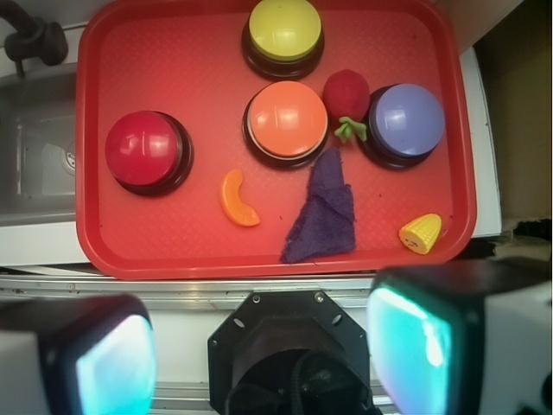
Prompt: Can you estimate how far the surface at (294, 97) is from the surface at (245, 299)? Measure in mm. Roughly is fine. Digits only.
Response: 197

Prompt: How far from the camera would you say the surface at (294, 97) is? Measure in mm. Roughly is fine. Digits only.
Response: 262

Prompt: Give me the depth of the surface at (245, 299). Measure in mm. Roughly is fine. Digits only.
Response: 275

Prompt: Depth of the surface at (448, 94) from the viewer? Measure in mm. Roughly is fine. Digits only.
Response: 296

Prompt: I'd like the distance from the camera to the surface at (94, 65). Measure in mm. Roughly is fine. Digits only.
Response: 291

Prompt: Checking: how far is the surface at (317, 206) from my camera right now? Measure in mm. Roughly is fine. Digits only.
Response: 279

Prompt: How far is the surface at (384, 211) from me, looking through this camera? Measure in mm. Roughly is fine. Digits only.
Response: 297

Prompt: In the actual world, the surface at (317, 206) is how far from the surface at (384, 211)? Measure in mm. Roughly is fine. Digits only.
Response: 76

